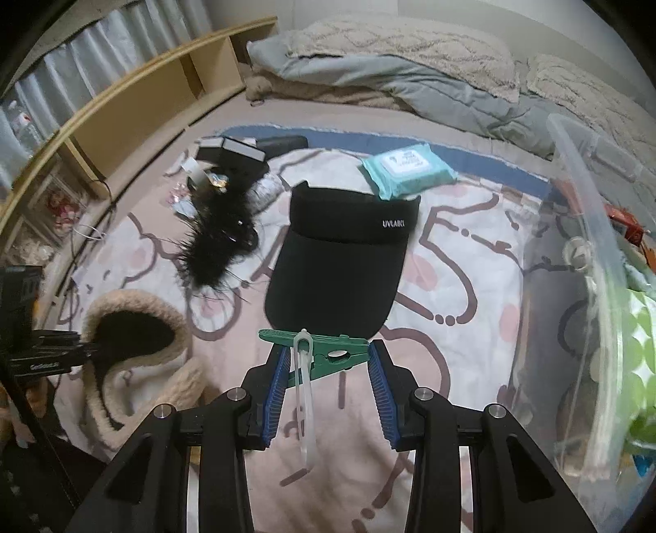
Between the spot at pixel (370,190) and the spot at pixel (347,345), the one lying at greater depth is the spot at pixel (370,190).
The extra depth of the spot at pixel (511,197) over the spot at pixel (518,376) is 0.101 metres.
The distance between the camera and the spot at pixel (432,417) comes out to 0.064 metres.
The distance from the camera to the spot at pixel (222,119) is 0.620 metres.
The distance between the camera and the spot at pixel (451,82) comes out to 0.410 metres.
The straight-line distance between the spot at pixel (370,190) and the spot at pixel (511,197) is 0.227 metres.
